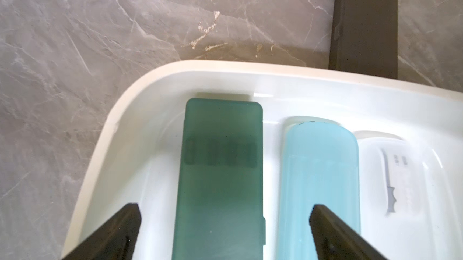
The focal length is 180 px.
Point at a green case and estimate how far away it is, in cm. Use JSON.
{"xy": [219, 229], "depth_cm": 13.9}
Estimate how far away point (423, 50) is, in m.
0.248
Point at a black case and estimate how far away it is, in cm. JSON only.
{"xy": [364, 27], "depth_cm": 22.1}
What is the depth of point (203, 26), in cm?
23.3
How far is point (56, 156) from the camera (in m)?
0.190
